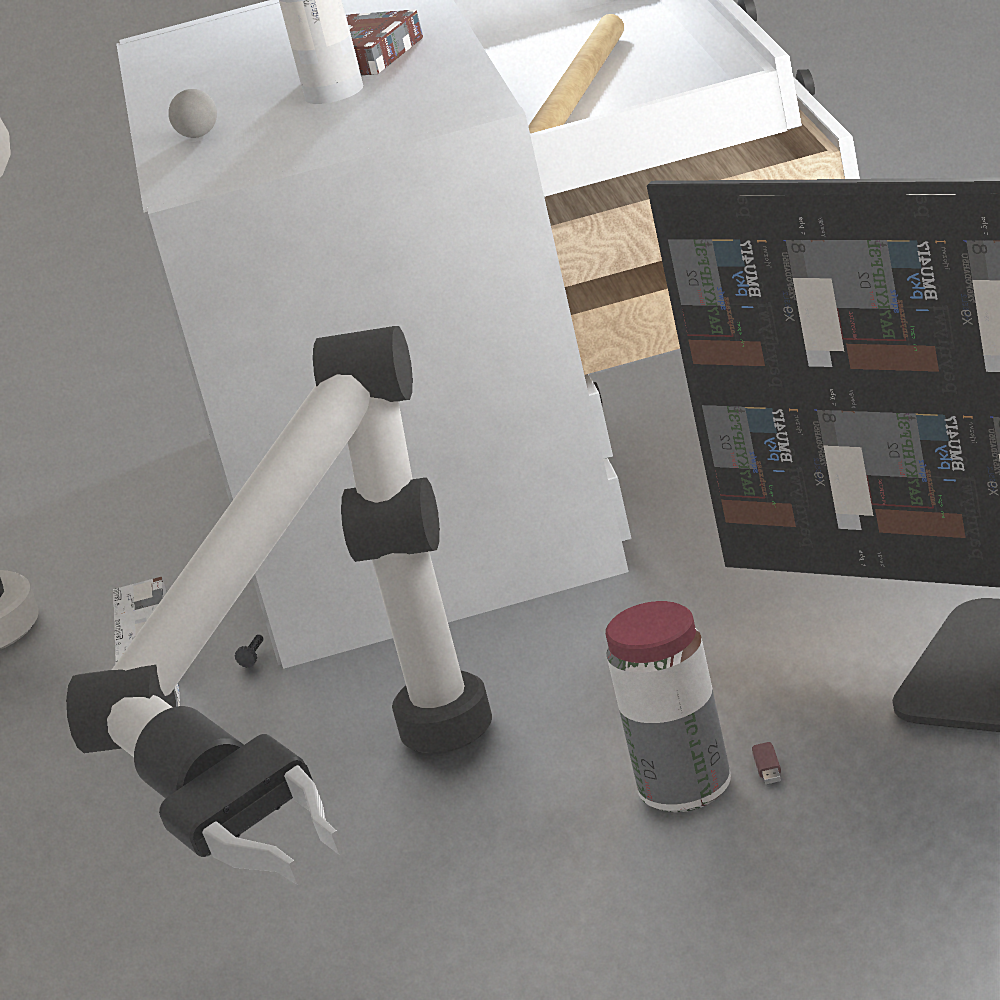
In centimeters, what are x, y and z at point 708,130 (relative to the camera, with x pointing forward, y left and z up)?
(219.3, -17.0, 30.2)

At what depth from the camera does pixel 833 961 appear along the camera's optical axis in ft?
5.854

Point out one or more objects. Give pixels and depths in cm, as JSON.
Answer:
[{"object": "USB stick", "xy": [767, 762], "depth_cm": 199.6}, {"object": "bolt", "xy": [248, 652], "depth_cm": 230.8}]

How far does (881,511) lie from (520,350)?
354mm

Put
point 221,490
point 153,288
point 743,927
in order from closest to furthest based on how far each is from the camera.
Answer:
point 743,927
point 221,490
point 153,288

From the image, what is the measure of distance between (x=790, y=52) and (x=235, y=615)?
1384mm

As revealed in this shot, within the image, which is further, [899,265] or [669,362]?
[669,362]

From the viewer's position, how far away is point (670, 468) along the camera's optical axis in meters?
2.478

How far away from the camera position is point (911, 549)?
2.035 m

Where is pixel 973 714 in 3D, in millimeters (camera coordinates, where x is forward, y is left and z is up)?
(1990, -351, -159)

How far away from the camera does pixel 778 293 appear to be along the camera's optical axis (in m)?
1.978

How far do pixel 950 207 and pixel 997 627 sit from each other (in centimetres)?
38.0

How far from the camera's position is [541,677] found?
86.39 inches

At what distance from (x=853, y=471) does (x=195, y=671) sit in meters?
0.636

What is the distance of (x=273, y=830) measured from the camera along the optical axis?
2.078 m

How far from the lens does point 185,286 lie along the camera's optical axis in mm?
2145

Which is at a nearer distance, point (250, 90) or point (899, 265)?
point (899, 265)

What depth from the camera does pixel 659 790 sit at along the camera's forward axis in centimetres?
196.7
